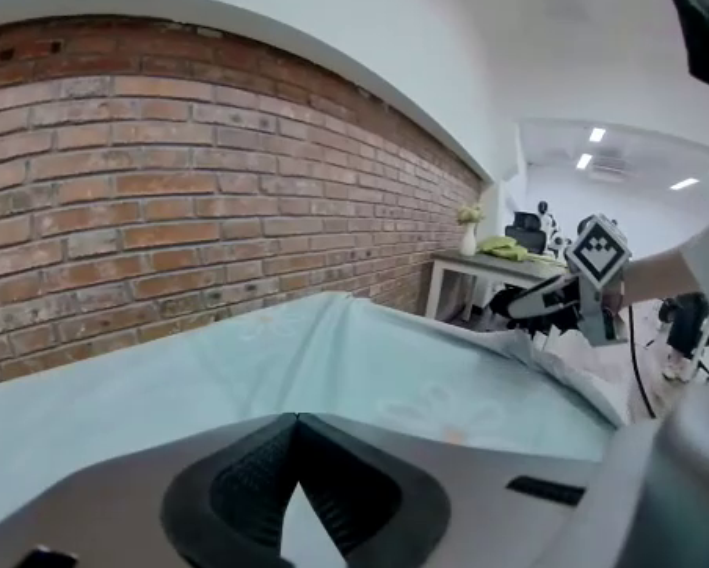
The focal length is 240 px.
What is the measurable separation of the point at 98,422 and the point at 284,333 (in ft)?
0.941

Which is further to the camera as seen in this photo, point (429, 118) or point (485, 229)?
point (485, 229)

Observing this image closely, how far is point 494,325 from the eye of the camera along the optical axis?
2.389 meters

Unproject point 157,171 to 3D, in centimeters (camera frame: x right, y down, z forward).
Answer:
(-41.8, -26.5, 38.6)

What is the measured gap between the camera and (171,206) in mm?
427

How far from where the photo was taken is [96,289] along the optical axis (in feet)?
1.048

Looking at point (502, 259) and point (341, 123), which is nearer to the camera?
point (341, 123)

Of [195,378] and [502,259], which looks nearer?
[195,378]

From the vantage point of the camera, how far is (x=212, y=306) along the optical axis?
1.817ft

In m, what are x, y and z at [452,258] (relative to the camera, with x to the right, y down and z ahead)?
(0.588, -0.156, 1.427)

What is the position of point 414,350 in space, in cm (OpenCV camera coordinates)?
(9.5, 10.0, 36.0)

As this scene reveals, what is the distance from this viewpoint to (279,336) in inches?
14.13

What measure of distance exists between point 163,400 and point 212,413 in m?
0.063

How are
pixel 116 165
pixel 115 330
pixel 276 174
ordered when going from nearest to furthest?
pixel 116 165, pixel 115 330, pixel 276 174

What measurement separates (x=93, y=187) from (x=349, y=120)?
83.4 cm

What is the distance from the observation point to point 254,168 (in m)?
0.575

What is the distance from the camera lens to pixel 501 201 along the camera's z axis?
2437mm

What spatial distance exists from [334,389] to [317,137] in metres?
0.765

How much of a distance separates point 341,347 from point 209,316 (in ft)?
1.376

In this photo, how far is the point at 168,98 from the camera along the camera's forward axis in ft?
1.174

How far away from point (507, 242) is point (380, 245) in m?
1.194

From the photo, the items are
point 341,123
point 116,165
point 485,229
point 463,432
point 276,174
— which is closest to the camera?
point 463,432

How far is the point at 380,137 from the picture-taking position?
969mm
